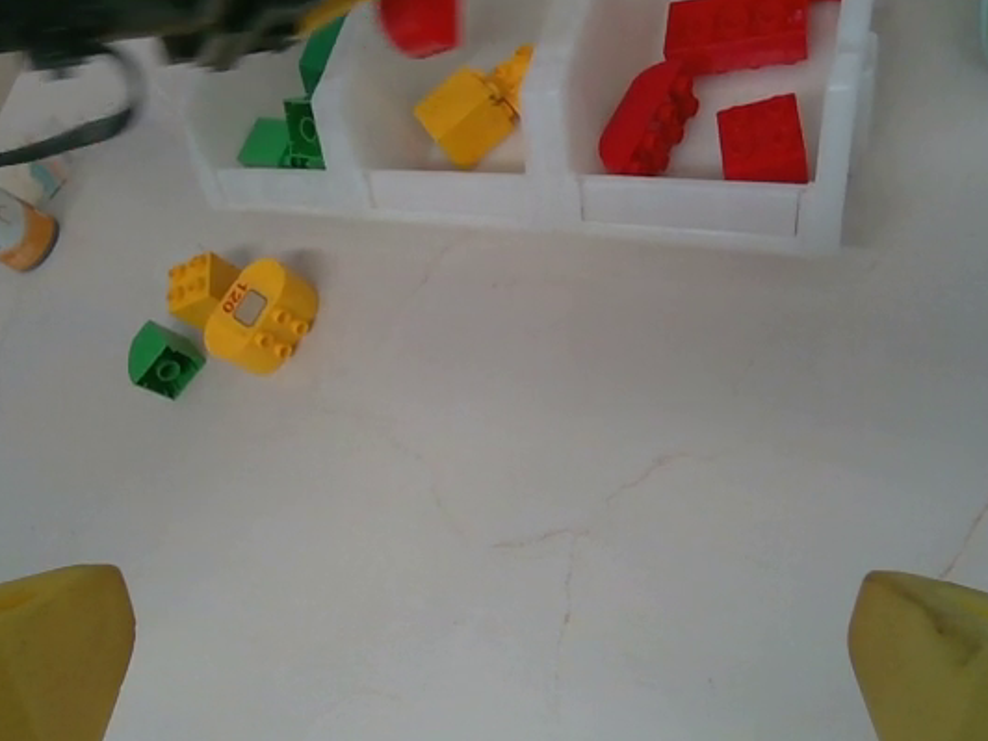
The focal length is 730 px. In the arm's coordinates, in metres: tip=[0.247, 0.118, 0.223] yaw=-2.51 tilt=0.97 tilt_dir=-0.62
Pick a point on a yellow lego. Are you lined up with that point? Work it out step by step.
Yellow lego: at (268, 311)
Spot straight below the gripper: (728, 655)
Error right in the image ≈ -0.215 m
Error up in the image ≈ 0.172 m
Image right, in the arm's axes = (cos(yaw), sin(yaw)) = (cos(-2.51), sin(-2.51)) = (-0.807, -0.590)
Image up, in the arm's axes = (-sin(yaw), cos(yaw)) = (0.590, -0.807)
Move = error right · image right + error up · image up = -0.215 · (-0.807, -0.590) + 0.172 · (0.590, -0.807) = (0.275, -0.012) m
Goal = tip + move = (0.247, 0.118) + (0.275, -0.012) = (0.522, 0.106) m
Length of the move = √(0.275² + (-0.012)²) = 0.275 m
Lined up (within 0.02 m)? 0.275 ≥ 0.02, so no
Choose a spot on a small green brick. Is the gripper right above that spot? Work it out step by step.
Small green brick: at (164, 361)
Spot straight below the gripper: (728, 655)
Error right in the image ≈ -0.299 m
Error up in the image ≈ 0.160 m
Image right, in the arm's axes = (cos(yaw), sin(yaw)) = (cos(-2.51), sin(-2.51)) = (-0.807, -0.590)
Image up, in the arm's axes = (-sin(yaw), cos(yaw)) = (0.590, -0.807)
Move = error right · image right + error up · image up = -0.299 · (-0.807, -0.590) + 0.160 · (0.590, -0.807) = (0.336, 0.047) m
Goal = tip + move = (0.247, 0.118) + (0.336, 0.047) = (0.583, 0.165) m
Length of the move = √(0.336² + 0.047²) = 0.339 m
Lined up (within 0.02 m)? 0.339 ≥ 0.02, so no
